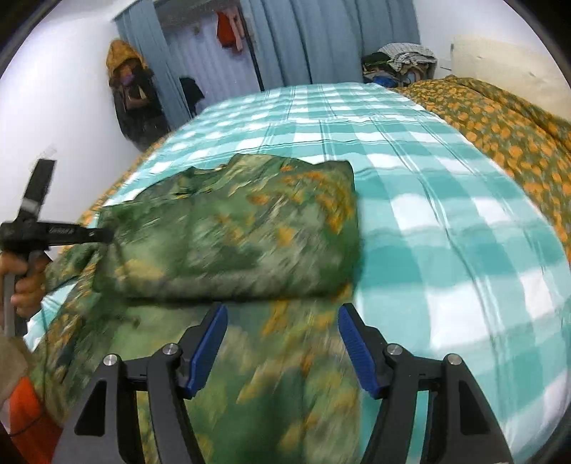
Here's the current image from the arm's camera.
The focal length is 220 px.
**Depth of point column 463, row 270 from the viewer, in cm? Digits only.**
20.3

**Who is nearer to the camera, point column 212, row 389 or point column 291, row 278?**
point column 212, row 389

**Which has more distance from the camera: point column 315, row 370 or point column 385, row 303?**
point column 385, row 303

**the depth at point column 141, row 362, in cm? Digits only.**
6.5

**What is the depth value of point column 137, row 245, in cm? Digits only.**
25.6

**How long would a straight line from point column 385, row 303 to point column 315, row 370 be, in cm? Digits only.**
10.4

